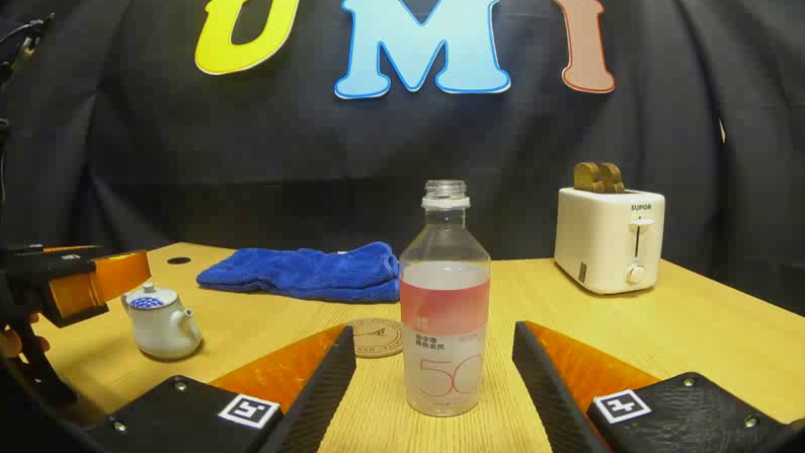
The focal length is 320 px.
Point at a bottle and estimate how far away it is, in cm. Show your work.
Location: (444, 273)
Opposite edges: (400, 298), (488, 298)
Apparent size = 488 - 400 = 88 px
Actual size ~ 5.0 cm
Depth = focal length * actual size / apparent size = 320 * 5.0 / 88 = 18.2 cm
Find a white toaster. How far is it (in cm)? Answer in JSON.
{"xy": [611, 222], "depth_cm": 36.2}
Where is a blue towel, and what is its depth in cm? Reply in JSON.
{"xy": [309, 273], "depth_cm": 45.0}
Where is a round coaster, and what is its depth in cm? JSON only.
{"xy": [376, 331], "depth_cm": 31.9}
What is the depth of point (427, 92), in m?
0.594
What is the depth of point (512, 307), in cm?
38.7
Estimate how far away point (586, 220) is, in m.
0.413
